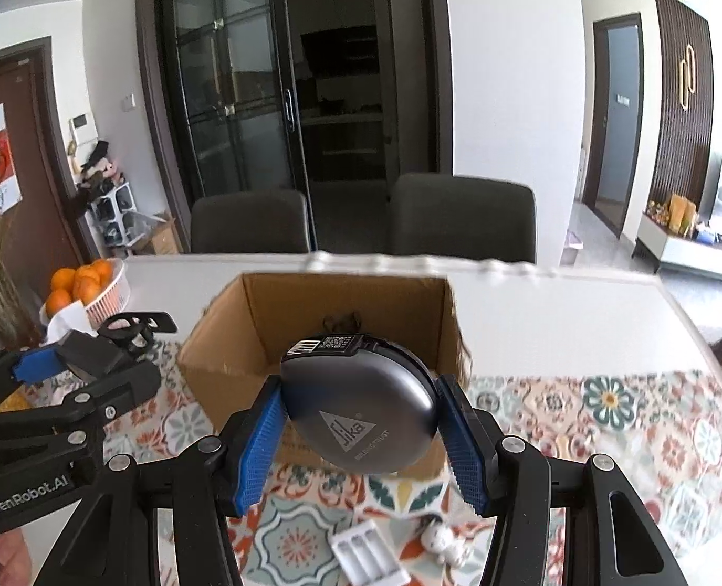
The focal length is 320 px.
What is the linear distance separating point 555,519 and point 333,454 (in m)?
0.301

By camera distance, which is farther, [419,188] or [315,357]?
[419,188]

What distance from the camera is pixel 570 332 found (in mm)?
442

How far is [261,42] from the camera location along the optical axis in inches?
46.20

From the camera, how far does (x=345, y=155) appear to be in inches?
127.46

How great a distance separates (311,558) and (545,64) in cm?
161.8

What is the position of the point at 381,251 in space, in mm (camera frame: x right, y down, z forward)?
(137, -281, 2154)

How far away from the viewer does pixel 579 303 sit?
49.6 centimetres

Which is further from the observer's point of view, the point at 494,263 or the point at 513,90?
the point at 513,90

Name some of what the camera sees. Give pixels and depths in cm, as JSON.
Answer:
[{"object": "small white figurine", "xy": [442, 546], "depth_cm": 21.2}, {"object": "grey rounded Sika case", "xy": [361, 410], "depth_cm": 9.1}, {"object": "white battery holder", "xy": [368, 560], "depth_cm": 22.0}]

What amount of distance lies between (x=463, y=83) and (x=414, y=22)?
435 mm

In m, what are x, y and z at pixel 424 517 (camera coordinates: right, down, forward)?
(0.062, 0.219, 0.257)

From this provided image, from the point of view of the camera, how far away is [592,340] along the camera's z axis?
419mm

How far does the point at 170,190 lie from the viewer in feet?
5.277

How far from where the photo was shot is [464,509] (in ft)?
0.848

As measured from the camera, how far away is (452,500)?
269 mm

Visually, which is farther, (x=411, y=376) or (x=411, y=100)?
(x=411, y=100)

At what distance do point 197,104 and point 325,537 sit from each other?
1.924 meters
